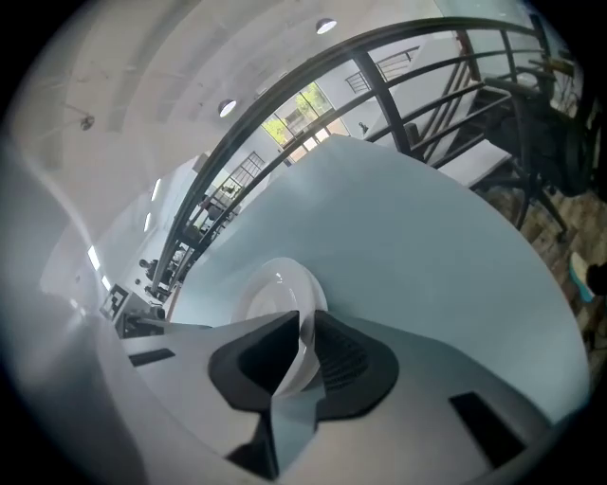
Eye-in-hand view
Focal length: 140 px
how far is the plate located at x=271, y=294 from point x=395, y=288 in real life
~5.2 in.
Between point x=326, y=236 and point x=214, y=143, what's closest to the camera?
Point x=326, y=236.
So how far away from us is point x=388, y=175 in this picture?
~6.9 in.
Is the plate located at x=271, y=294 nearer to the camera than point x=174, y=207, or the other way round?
The plate located at x=271, y=294.
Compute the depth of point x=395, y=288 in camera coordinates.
~4.1 in.
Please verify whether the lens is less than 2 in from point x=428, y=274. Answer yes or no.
No.
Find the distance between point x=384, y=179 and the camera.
~6.9 in.
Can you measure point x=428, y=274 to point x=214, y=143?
~244.0 in.
